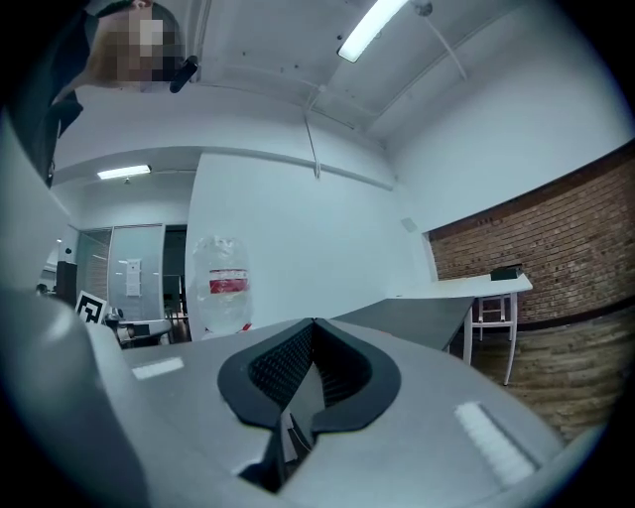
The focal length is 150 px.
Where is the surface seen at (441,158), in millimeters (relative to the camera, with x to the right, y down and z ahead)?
(1466, -1069, 1302)

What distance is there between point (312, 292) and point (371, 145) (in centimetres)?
215.2

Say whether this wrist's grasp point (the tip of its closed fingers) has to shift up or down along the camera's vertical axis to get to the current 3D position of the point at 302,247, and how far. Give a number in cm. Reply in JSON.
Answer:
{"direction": "up", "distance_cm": 6.2}

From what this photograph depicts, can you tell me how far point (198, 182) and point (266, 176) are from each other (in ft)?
1.639

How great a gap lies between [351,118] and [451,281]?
2.379 metres

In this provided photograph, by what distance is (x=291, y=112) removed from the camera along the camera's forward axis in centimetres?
132.8

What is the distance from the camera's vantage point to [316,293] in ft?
3.446

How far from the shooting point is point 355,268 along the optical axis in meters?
1.255

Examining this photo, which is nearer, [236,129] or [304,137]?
[236,129]

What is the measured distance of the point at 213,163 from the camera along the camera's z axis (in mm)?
902

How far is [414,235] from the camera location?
1.724 metres

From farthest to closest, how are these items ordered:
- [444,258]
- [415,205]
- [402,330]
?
[415,205] → [444,258] → [402,330]

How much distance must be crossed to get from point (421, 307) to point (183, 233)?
12.430 ft

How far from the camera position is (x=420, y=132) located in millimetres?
1450

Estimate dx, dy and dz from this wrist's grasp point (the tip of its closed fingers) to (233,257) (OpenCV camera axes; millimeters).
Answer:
(-362, -14, 510)

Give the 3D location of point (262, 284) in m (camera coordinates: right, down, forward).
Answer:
(-0.343, 0.225, 0.903)

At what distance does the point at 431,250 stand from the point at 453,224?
0.435m

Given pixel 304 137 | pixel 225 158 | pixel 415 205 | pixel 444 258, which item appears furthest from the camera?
pixel 415 205

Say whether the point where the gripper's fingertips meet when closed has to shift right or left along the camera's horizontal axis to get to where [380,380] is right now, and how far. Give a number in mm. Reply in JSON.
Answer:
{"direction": "right", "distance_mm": 30}

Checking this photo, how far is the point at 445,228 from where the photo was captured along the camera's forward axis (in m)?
1.495

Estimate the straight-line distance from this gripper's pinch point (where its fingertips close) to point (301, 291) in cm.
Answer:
93.6

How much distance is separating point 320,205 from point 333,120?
139.5cm

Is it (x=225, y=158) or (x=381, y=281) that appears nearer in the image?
(x=225, y=158)

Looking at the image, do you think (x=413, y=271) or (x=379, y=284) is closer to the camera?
(x=379, y=284)

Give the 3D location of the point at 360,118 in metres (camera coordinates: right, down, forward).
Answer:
(0.614, -1.822, 1.660)

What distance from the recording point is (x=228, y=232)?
86.8cm

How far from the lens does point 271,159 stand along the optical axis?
44.50 inches
